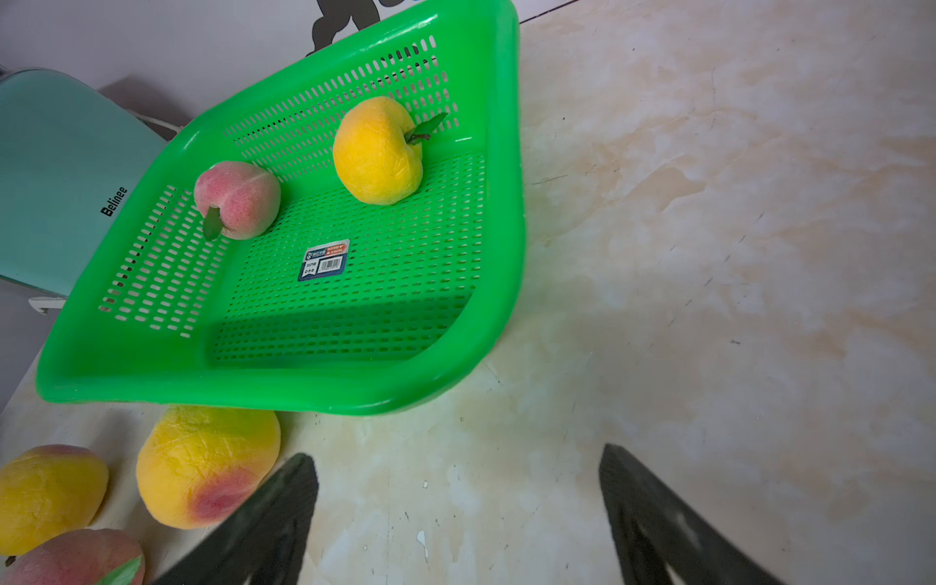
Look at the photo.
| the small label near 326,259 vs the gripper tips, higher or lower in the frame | higher |
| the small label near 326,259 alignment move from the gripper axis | left 12.6 centimetres / down 3.0 centimetres |
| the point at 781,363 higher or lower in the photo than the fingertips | higher |
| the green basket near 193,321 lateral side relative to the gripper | left |
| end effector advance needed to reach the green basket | 20.7 centimetres |
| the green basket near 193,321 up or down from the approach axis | down |
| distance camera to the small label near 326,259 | 30.9 centimetres |
